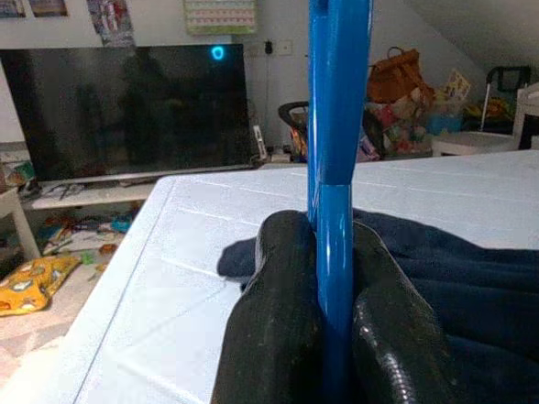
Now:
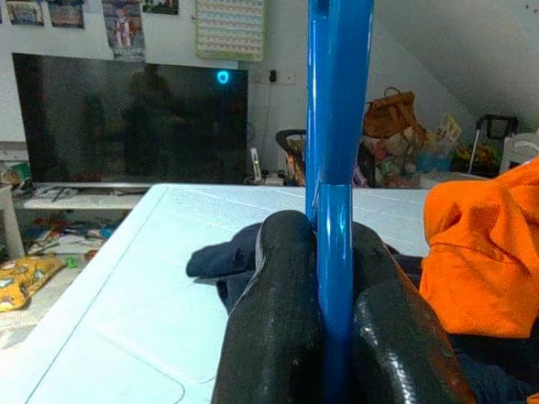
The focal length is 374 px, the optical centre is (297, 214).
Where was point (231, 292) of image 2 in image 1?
hidden
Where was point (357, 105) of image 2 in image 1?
on the gripper
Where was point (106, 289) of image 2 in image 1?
[123, 308]
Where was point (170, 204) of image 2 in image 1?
[179, 199]
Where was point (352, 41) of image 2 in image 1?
on the gripper
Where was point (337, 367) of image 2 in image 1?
on the gripper
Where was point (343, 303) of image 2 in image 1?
on the gripper
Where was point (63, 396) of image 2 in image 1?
out of view
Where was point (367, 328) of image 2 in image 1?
on the gripper
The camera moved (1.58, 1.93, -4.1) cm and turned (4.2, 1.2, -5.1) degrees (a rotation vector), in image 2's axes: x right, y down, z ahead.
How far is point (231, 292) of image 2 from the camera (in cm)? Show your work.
Match in image 1: hidden, so can't triangulate
Depth ≈ 30.2 cm
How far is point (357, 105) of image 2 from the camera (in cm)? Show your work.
Match in image 1: it moves with the camera, so can't triangulate
Depth ≈ 6.6 cm
